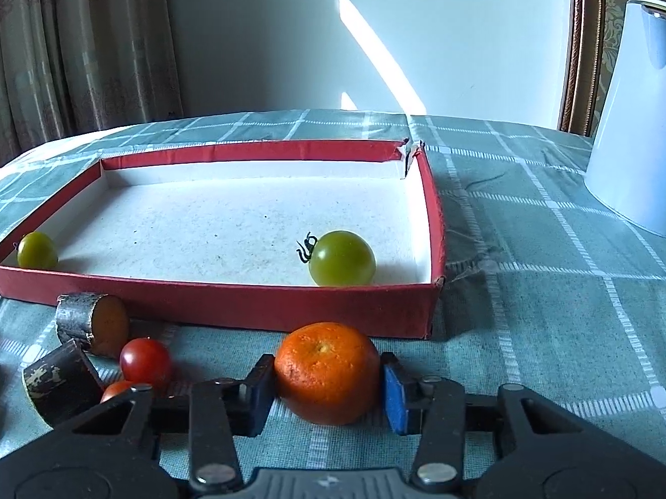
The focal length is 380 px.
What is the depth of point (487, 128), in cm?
47.1
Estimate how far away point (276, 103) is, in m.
1.090
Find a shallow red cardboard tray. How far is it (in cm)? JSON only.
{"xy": [388, 309], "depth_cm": 16.7}
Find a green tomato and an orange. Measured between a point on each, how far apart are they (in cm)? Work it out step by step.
Green tomato: pixel (343, 261), depth: about 18.6 cm
Orange: pixel (326, 363), depth: about 12.1 cm
Gap in the image plane: about 3.7 cm
Depth gap = 18.6 - 12.1 = 6.5 cm
Distance = sqrt(gap in the image plane^2 + depth gap^2) = sqrt(3.7^2 + 6.5^2) = 7.5 cm
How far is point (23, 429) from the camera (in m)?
0.134
